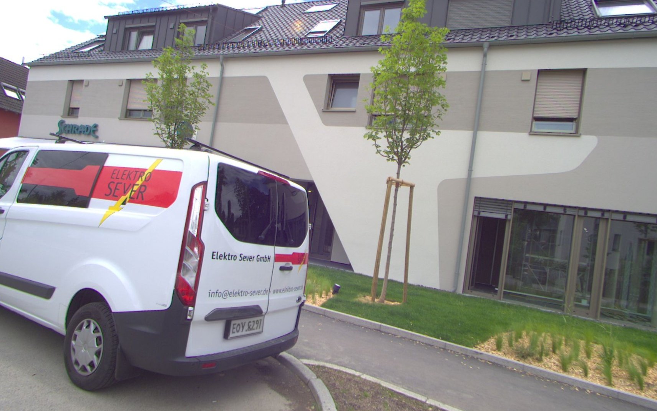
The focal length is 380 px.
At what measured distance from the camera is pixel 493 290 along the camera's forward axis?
42.6 ft

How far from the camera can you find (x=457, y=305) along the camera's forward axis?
311 inches

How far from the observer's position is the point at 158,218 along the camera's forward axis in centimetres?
284

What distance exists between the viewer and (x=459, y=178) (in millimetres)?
10981

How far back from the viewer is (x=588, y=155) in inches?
390

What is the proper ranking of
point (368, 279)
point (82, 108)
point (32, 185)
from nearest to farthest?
point (32, 185)
point (368, 279)
point (82, 108)

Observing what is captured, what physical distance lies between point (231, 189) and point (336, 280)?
658cm

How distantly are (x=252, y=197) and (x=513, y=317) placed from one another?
5.63 m

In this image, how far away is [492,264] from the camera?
50.0ft

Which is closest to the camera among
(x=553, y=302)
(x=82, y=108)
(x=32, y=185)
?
(x=32, y=185)

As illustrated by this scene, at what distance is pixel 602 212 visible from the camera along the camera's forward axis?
9692mm

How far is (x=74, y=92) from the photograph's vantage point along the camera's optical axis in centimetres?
1809

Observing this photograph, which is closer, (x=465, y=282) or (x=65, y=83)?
(x=465, y=282)

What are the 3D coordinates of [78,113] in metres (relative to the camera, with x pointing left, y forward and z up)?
(11.51, 17.30, 4.06)

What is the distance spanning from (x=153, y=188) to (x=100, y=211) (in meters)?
0.59

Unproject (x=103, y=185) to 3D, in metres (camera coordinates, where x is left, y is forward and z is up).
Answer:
(1.92, 3.20, 0.17)

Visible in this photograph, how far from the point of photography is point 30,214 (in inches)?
139

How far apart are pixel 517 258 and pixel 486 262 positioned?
17.0 feet

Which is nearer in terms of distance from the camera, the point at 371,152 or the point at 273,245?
the point at 273,245

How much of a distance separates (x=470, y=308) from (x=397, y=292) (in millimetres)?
1531

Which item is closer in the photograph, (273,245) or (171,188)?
(171,188)

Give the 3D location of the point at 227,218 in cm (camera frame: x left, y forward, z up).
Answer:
(76, 283, -9)

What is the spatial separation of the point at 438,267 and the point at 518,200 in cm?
275
